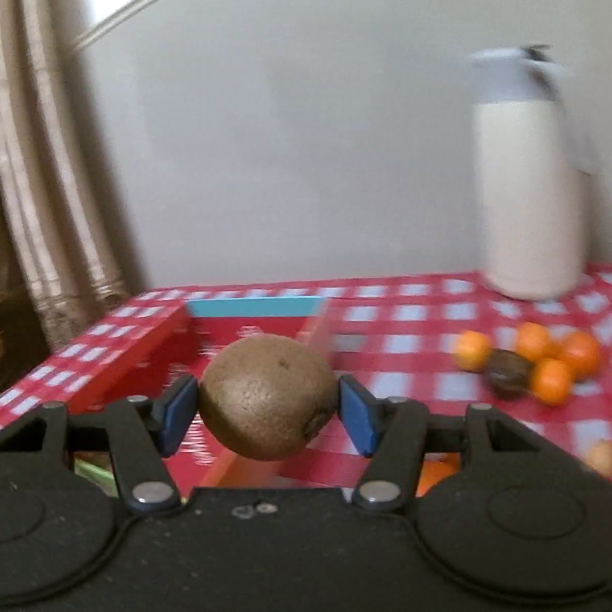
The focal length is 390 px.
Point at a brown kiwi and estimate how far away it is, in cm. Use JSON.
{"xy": [267, 391], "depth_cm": 11.8}
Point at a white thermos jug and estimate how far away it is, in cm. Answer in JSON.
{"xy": [531, 191], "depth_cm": 29.7}
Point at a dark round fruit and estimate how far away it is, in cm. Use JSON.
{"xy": [505, 368], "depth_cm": 23.7}
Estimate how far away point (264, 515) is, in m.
0.053
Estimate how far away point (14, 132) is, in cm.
57.7
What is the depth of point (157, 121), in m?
0.612
